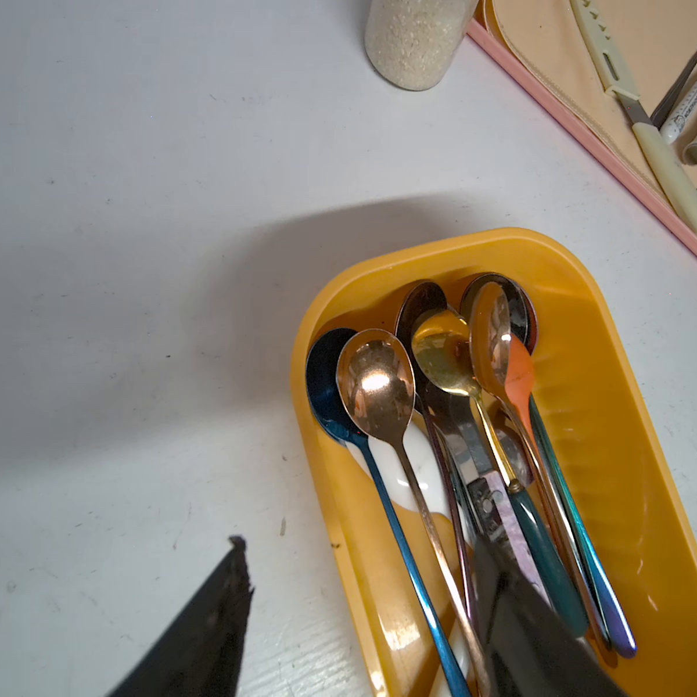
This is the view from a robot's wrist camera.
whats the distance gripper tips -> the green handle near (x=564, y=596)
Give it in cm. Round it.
17 cm.
